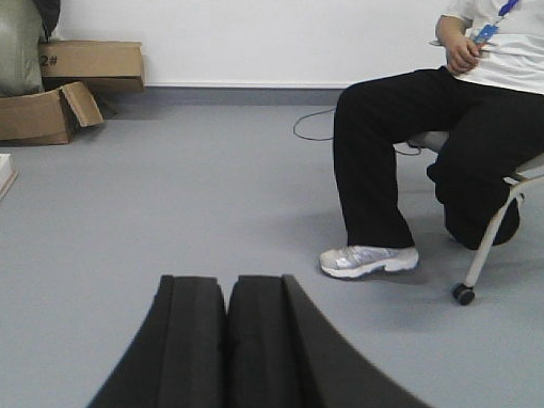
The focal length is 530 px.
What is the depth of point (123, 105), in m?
2.908
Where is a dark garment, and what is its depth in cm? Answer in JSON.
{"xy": [500, 127], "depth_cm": 133.0}
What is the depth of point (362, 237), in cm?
158.0
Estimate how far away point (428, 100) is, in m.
1.515
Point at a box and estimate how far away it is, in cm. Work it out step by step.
Pixel: (107, 65)
Endpoints: (91, 41), (91, 89)
Size in the image = 89 - 41 = 48 px
Physical size ≈ 23.4 cm
Depth = focal length * physical size / size in the image = 530 * 23.4 / 48 = 258.4 cm
